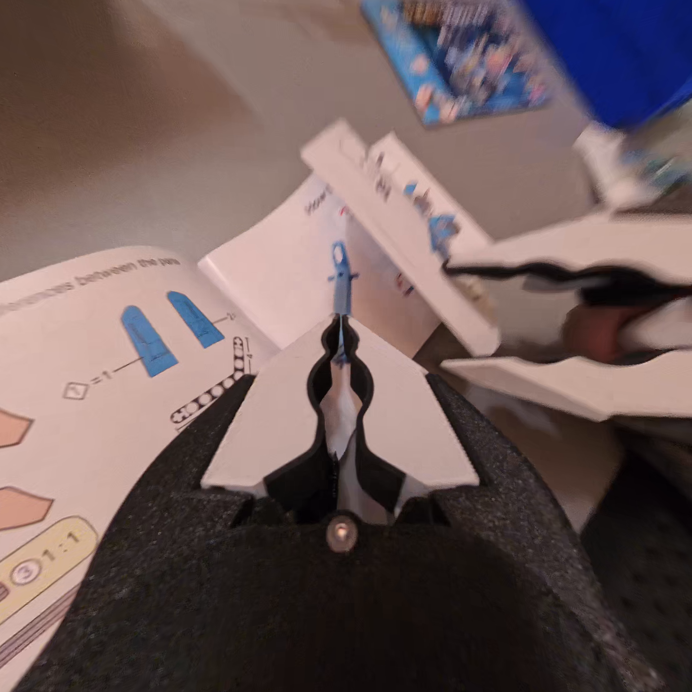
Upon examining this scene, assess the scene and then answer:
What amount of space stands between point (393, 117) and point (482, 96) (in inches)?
4.49

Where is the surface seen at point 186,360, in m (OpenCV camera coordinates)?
(-0.063, 0.006, 0.115)

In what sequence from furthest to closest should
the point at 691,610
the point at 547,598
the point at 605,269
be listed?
the point at 691,610 → the point at 605,269 → the point at 547,598

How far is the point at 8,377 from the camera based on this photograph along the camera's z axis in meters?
0.091

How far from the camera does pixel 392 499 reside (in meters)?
0.073

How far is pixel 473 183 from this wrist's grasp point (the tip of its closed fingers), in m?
0.196

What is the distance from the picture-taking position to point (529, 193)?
0.274 metres

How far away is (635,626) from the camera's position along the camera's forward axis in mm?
182

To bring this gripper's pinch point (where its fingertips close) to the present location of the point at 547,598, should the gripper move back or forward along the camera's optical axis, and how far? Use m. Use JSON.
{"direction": "back", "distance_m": 0.109}

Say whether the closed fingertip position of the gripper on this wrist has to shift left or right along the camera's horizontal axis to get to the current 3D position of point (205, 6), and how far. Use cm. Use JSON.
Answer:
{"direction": "left", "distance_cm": 9.8}

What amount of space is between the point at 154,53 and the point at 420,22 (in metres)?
0.243

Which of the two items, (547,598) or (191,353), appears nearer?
(547,598)

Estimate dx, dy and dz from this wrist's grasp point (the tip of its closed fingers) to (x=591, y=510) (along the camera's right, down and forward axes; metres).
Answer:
(0.182, 0.136, 0.063)

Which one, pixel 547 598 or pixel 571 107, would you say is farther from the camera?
pixel 571 107

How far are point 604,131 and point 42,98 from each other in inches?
20.29

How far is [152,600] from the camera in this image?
4.4 cm

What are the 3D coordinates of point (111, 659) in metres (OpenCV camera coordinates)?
(-0.031, 0.042, 0.039)

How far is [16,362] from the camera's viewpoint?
93mm

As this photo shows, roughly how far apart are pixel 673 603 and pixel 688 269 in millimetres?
237

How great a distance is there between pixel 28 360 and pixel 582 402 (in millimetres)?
196

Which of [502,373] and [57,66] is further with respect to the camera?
[57,66]

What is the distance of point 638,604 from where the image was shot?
187 millimetres

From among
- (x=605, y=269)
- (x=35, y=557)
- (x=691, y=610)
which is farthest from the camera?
(x=691, y=610)

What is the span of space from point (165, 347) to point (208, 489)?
0.233ft

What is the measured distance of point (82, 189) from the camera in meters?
0.153

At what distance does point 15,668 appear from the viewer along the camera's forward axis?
0.269 feet

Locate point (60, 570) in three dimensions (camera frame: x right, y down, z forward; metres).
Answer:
(-0.088, 0.069, 0.089)
